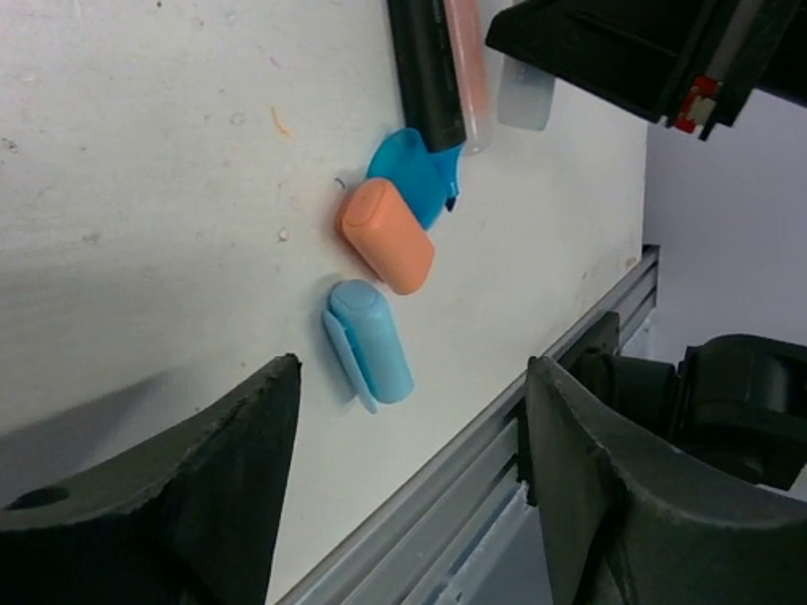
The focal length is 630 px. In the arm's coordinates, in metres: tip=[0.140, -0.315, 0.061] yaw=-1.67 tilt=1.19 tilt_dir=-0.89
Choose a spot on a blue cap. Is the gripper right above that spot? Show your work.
Blue cap: at (356, 315)
Spot straight below the gripper: (248, 345)
Error right in the picture ~ 0.031 m
Error up in the picture ~ 0.004 m
Picture right, in the arm's axes = (cos(yaw), sin(yaw)) = (cos(-1.67), sin(-1.67)) = (-0.099, -0.995)
Picture up, in the arm's axes = (-sin(yaw), cos(yaw)) = (0.995, -0.099)
Move = error right * picture right + error up * picture up = 0.031 * (-0.099, -0.995) + 0.004 * (0.995, -0.099) = (0.001, -0.031) m
New position = tip + move = (0.140, -0.315) + (0.001, -0.031) = (0.141, -0.346) m
Distance to move = sqrt(0.001**2 + (-0.031)**2) = 0.031 m
Lined up (within 0.02 m)? 0.031 >= 0.02, so no
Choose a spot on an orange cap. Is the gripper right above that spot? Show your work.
Orange cap: at (377, 222)
Spot straight below the gripper: (248, 345)
Error right in the picture ~ 0.037 m
Error up in the picture ~ 0.033 m
Picture right, in the arm's axes = (cos(yaw), sin(yaw)) = (cos(-1.67), sin(-1.67)) = (-0.099, -0.995)
Picture up, in the arm's axes = (-sin(yaw), cos(yaw)) = (0.995, -0.099)
Move = error right * picture right + error up * picture up = 0.037 * (-0.099, -0.995) + 0.033 * (0.995, -0.099) = (0.029, -0.040) m
New position = tip + move = (0.140, -0.315) + (0.029, -0.040) = (0.169, -0.355) m
Distance to move = sqrt(0.029**2 + (-0.040)**2) = 0.049 m
Lined up (within 0.02 m)? 0.049 >= 0.02, so no
